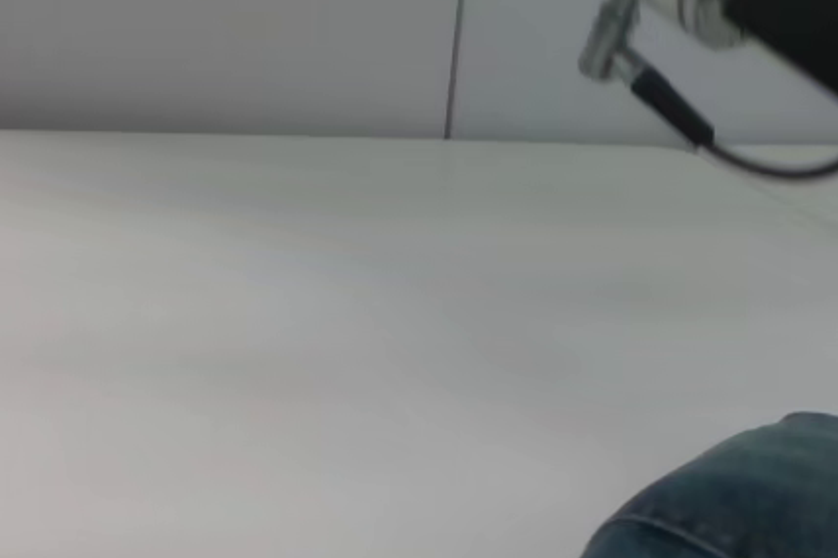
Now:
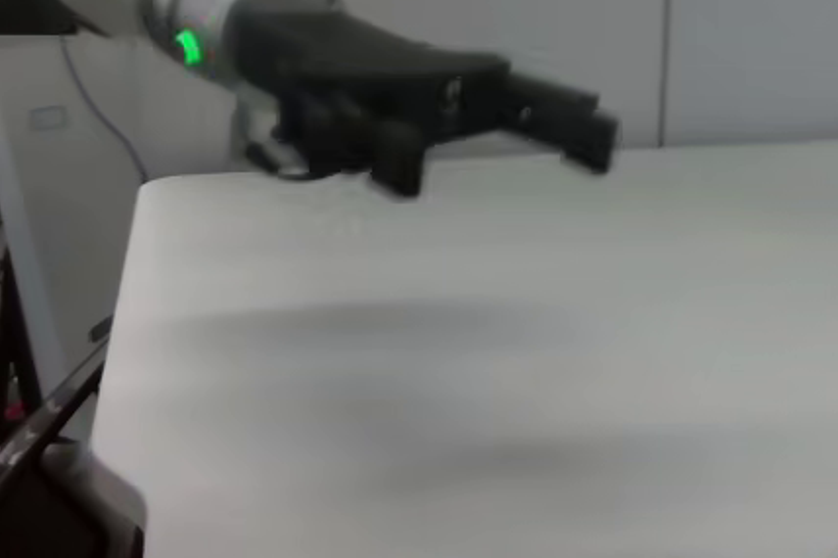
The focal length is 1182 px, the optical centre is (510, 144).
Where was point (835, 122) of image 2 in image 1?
[626, 129]
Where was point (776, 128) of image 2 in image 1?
[567, 129]
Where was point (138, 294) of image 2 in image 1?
out of view
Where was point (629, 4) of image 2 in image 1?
out of view
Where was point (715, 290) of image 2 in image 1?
[478, 287]
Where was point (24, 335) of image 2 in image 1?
out of view
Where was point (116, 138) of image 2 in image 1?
out of view
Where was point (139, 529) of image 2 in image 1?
out of view
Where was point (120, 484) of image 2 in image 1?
out of view
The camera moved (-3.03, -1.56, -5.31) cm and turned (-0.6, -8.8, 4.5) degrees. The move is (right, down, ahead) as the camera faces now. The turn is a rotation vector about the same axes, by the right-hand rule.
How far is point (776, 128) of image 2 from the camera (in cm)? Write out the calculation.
Same point in image 1: (567, 129)
Lens distortion: small
Without the rotation = (567, 129) rotated by (0.6, 8.8, -4.5) degrees = (750, 104)
Parallax in x = 750 - 776 = -26 px
Pixels from centre = 750 - 510 = 240 px
Depth = (focal length × move right - pixels from centre × move ahead) / parallax = (1182 × (-3.03) - 240 × (-5.31)) / (-26) = (-3581.46 - (-1274.4)) / (-26) = -2307.06 / (-26) = 88.7 cm
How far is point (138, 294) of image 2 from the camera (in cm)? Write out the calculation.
Same point in image 1: out of view, so can't triangulate
Depth by eye ≈ 61.4 cm
